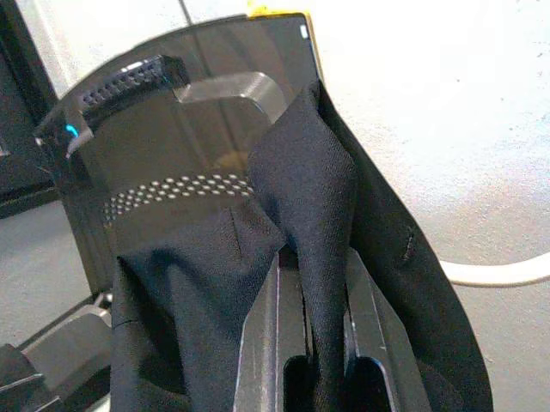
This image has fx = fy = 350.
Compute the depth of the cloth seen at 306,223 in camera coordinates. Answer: 83 mm
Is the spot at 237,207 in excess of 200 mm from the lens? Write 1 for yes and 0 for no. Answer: 0
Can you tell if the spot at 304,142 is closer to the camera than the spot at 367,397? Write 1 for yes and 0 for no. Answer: 0
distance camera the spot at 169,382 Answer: 113 mm
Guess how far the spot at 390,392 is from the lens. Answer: 62 mm
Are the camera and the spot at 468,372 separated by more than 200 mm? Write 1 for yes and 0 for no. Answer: 0
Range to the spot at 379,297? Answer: 79 mm
